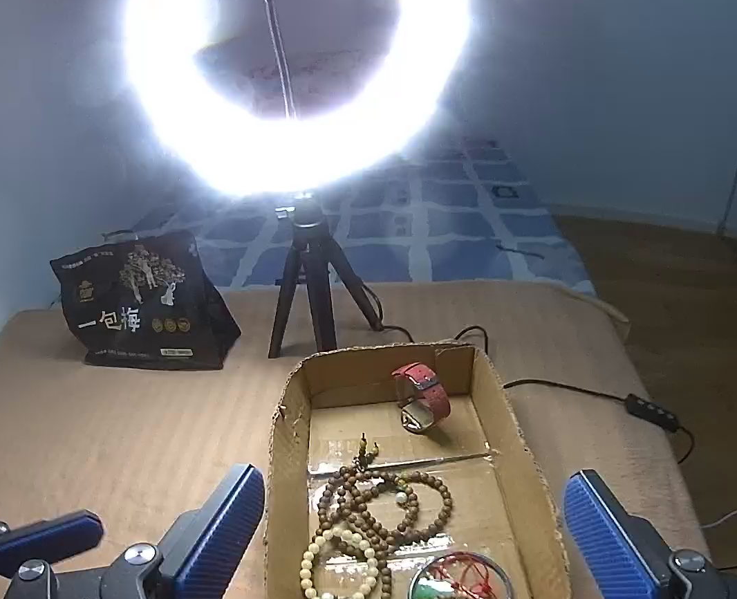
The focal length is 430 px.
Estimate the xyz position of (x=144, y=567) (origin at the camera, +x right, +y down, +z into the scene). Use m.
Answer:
(-0.048, 0.052, 0.065)

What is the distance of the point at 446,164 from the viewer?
113.9 centimetres

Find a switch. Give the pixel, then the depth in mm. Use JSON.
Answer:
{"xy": [649, 407], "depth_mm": 357}

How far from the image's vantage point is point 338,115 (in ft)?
0.990

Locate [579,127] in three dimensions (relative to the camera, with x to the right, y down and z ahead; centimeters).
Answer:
(80.8, -70.7, 144.0)

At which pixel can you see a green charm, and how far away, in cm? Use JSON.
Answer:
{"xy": [433, 591], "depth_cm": 23.5}

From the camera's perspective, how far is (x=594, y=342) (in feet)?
1.512

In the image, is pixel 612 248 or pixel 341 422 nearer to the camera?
pixel 341 422

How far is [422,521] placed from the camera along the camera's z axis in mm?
290

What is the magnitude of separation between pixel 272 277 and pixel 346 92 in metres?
0.412

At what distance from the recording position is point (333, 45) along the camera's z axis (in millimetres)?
273

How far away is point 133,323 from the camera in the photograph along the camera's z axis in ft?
1.536

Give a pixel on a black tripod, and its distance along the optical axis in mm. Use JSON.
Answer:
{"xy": [314, 286], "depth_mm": 387}

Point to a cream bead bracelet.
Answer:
[338,570]

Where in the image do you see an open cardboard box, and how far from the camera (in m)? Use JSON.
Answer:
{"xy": [286, 521], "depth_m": 0.264}

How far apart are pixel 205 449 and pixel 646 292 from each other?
1.300 meters

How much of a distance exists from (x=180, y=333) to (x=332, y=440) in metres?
0.227

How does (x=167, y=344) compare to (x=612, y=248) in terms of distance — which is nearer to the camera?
(x=167, y=344)

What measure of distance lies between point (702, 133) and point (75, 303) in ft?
6.886

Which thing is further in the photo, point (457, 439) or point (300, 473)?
point (457, 439)

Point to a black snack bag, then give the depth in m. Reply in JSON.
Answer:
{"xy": [144, 307], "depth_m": 0.460}

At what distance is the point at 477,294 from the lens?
0.554 meters

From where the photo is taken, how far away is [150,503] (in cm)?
32.1
